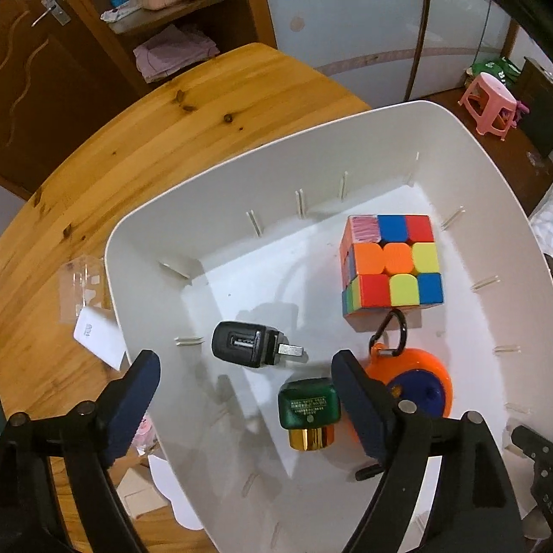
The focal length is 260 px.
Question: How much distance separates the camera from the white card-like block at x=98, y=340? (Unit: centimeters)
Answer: 16.4

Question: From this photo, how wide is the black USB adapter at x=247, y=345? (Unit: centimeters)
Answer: 2.3

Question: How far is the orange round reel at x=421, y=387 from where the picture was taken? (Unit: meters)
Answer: 0.127

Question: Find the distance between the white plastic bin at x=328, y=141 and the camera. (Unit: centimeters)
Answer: 13.2

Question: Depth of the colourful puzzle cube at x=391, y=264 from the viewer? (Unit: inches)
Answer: 5.1

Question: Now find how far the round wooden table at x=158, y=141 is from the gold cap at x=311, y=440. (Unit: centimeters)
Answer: 32.9

